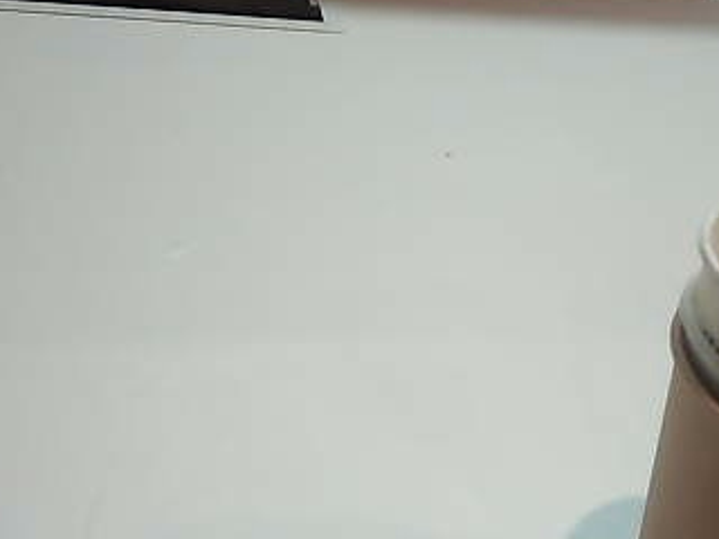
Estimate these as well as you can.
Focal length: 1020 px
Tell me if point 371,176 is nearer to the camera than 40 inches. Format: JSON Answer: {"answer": true}
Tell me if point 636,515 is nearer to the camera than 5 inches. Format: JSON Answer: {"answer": false}
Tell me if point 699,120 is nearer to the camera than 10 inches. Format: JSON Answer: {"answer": false}
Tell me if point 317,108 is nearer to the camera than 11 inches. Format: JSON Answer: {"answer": false}
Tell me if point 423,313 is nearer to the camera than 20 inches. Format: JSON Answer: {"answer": true}
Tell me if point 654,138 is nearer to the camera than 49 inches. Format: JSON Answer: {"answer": true}
